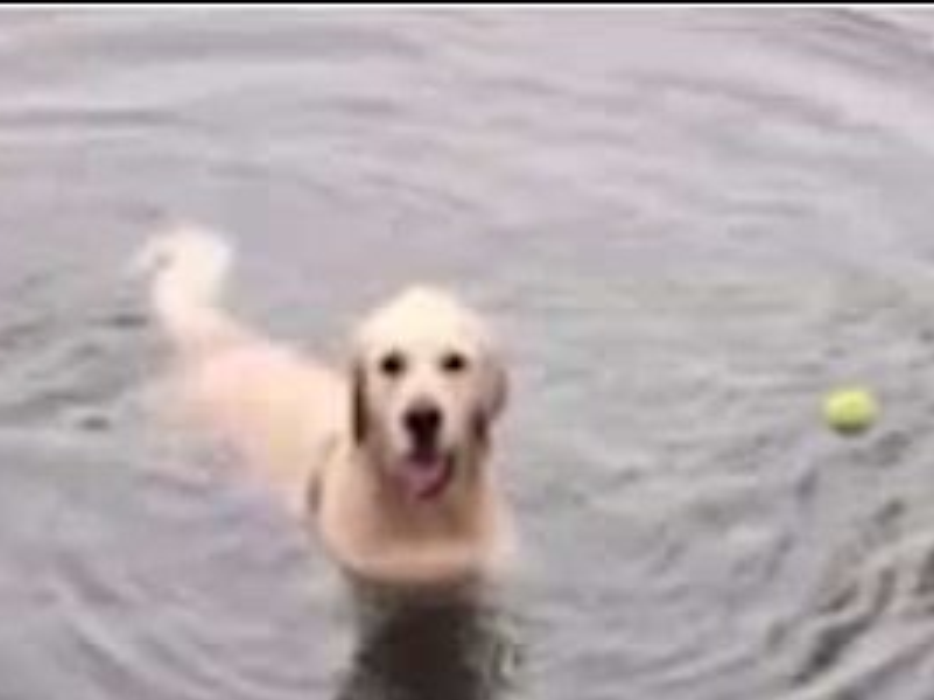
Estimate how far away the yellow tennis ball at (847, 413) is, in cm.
822.7
